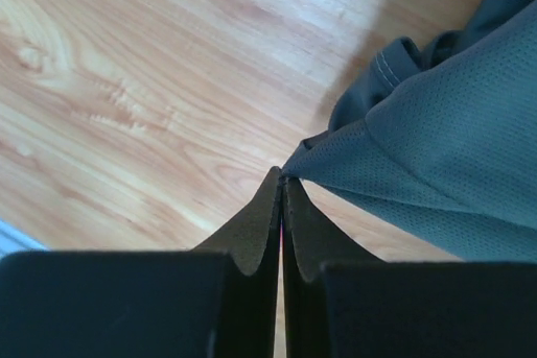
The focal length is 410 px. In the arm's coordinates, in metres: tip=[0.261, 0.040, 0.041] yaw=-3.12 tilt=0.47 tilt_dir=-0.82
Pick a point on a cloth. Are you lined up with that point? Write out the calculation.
Cloth: pixel (471, 140)
Going straight down, the gripper lands at: (306, 137)
Gap right in the image ≈ 0.061 m
Gap up in the image ≈ 0.025 m
Image right, in the arm's axes = (cos(yaw), sin(yaw)) = (cos(-3.12), sin(-3.12)) = (-1.000, -0.022)
Image up, in the arm's axes = (-sin(yaw), cos(yaw)) = (0.022, -1.000)
Move = gap right × image right + gap up × image up = 0.061 × (-1.000, -0.022) + 0.025 × (0.022, -1.000) = (-0.060, -0.026) m
Goal = tip + move = (0.261, 0.040) + (-0.060, -0.026) = (0.201, 0.014) m
Distance to move = √((-0.060)² + (-0.026)²) = 0.065 m
Lined up (within 0.02 m)? 0.065 ≥ 0.02, so no
